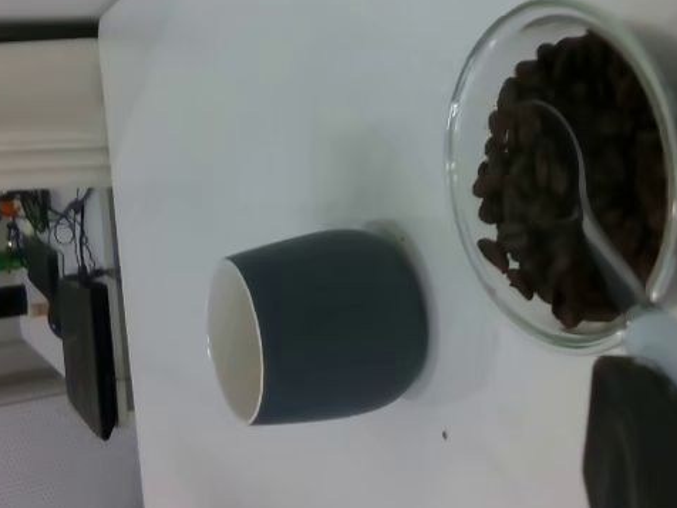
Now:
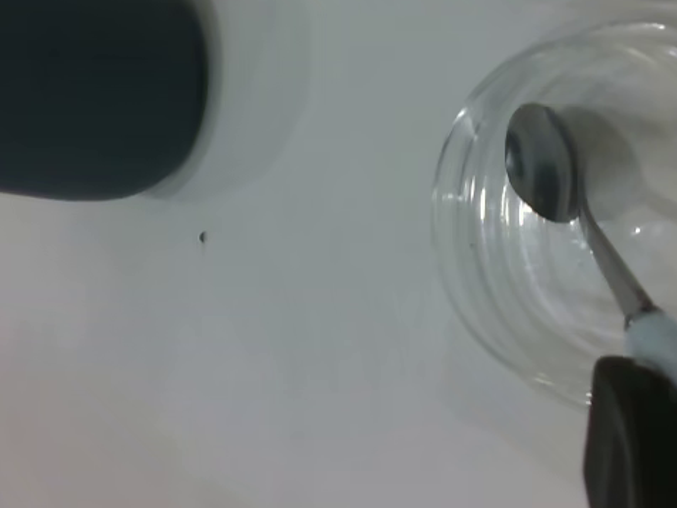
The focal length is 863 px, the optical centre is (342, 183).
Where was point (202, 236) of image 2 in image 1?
[444, 434]
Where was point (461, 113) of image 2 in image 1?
hidden
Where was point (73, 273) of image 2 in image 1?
[353, 450]
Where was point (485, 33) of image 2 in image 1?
hidden
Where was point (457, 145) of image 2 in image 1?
hidden
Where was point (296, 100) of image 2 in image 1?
[495, 336]
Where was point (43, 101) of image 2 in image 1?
[316, 366]
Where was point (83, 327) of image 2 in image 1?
[369, 495]
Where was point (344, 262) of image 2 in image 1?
[555, 467]
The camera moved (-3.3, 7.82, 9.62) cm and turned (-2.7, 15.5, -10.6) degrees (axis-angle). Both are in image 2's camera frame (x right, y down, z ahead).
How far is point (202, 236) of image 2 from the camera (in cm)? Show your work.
Match in image 1: (444, 434)
Lens distortion: small
Without the rotation = (444, 434) rotated by (2.7, -15.5, 10.6) degrees = (166, 386)
Parallax in y = 386 − 236 = 150 px
Pixels from centre = 386 − 183 = 203 px
Depth = (focal length × move down − pixels from centre × move ahead) ÷ parallax = (863 × 7.82 − 203 × 9.62) ÷ 150 = (6748.66 − 1952.86) ÷ 150 = 4795.8 ÷ 150 = 32.0 cm
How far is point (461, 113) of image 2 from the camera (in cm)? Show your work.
Match in image 1: hidden, so can't triangulate
Estimated depth ≈ 23.5 cm
